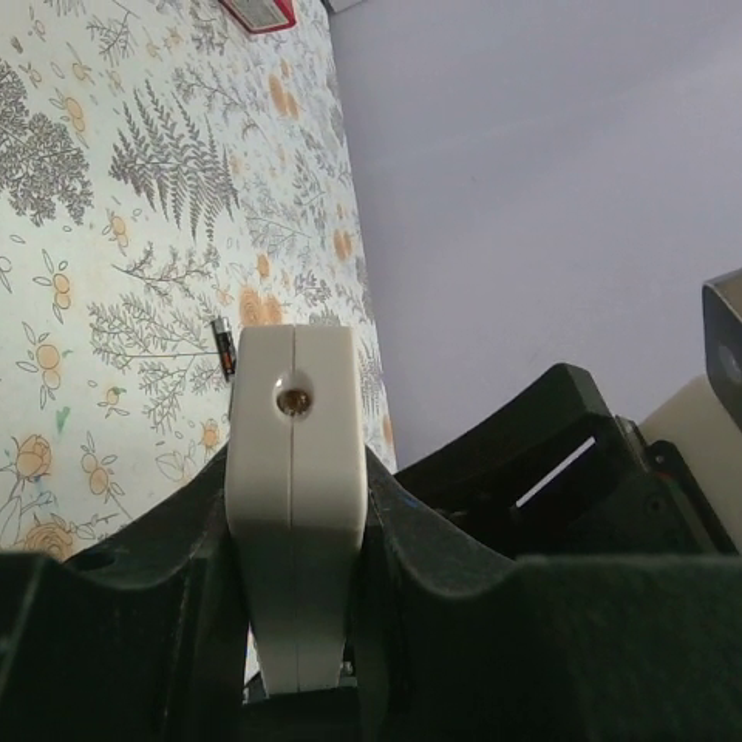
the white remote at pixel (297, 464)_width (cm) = 1.9
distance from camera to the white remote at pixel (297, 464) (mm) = 81
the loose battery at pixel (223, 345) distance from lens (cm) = 39.9
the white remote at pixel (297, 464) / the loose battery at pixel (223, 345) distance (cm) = 32.4
